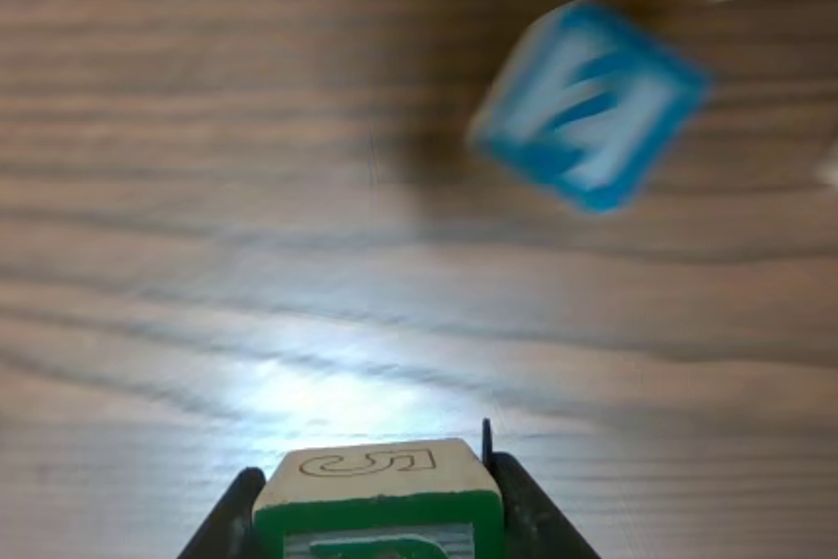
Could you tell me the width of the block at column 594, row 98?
roughly 3.3 cm
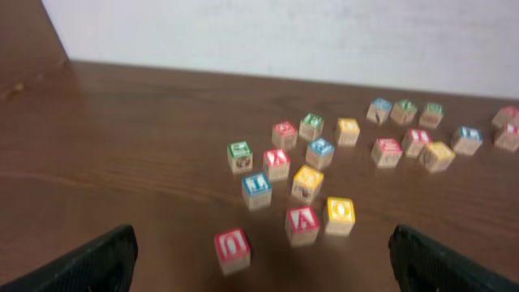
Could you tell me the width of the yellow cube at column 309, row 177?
roughly 3.6 cm
